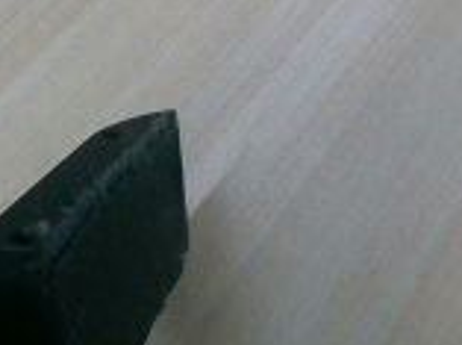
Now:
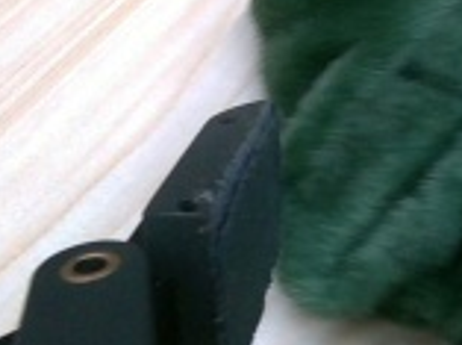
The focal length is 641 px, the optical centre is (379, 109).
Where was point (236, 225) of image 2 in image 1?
on the gripper
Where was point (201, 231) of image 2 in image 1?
on the gripper
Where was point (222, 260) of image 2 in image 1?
on the gripper
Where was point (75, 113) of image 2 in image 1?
out of view
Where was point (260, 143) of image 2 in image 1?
on the gripper
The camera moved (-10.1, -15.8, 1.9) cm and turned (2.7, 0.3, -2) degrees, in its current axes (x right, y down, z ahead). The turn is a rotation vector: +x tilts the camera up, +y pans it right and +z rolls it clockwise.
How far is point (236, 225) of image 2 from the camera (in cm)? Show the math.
In image 1: it moves with the camera, so can't triangulate
Depth by eye ≈ 7.6 cm
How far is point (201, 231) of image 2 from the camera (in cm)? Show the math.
In image 1: it moves with the camera, so can't triangulate
Depth by eye ≈ 6.9 cm
